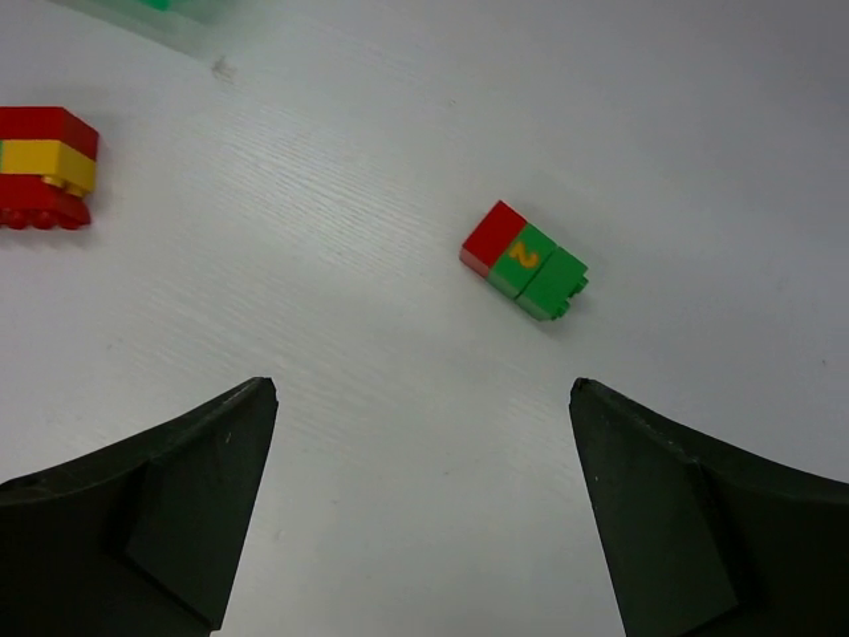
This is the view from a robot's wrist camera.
The way the green brick seen at x=561, y=279 must go, vertically in the frame, to land at the yellow brick seen at x=45, y=158 is up.
To place the green brick seen at x=561, y=279 at the yellow brick seen at x=45, y=158, the robot would have to move it horizontally to the left in the image.
